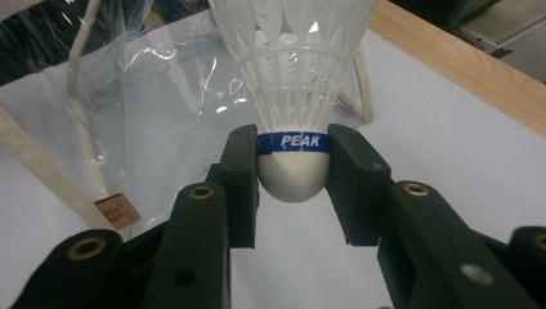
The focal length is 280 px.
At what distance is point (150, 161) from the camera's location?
26.1 cm

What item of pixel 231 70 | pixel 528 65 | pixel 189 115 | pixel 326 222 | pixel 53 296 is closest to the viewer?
pixel 53 296

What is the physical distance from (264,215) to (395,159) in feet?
0.41

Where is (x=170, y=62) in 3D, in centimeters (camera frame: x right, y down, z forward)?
(-12.1, -10.9, 33.3)

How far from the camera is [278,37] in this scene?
91 millimetres

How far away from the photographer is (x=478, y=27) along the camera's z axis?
1.44 meters

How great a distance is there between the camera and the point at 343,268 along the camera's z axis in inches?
7.90

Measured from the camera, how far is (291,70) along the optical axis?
0.311ft

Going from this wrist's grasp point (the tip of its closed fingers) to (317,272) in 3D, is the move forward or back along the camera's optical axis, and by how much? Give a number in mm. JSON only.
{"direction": "forward", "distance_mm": 88}

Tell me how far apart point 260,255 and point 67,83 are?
0.27 m

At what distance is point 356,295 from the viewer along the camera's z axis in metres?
0.19

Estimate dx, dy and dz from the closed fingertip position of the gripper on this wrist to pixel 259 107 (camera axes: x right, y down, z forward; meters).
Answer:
(-0.014, -0.024, -0.009)

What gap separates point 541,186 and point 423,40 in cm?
22.9

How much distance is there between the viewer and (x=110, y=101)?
0.31 metres

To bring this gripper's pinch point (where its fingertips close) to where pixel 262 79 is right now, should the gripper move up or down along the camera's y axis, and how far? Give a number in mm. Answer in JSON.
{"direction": "up", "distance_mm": 33}

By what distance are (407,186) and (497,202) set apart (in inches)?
8.13

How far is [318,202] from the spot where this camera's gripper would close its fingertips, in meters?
0.12

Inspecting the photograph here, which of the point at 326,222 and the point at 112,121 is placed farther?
the point at 112,121

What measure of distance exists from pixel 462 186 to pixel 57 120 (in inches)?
15.64

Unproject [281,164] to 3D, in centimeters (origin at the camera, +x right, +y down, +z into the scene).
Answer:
(0.3, 0.3, 9.6)

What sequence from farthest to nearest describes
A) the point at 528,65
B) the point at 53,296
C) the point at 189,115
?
the point at 528,65
the point at 189,115
the point at 53,296

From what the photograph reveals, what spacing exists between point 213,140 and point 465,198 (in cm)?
22.3

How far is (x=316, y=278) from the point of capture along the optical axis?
198 mm

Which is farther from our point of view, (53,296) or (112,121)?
(112,121)

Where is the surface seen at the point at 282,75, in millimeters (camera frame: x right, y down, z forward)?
(3, -27, 96)

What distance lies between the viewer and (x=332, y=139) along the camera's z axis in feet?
0.33
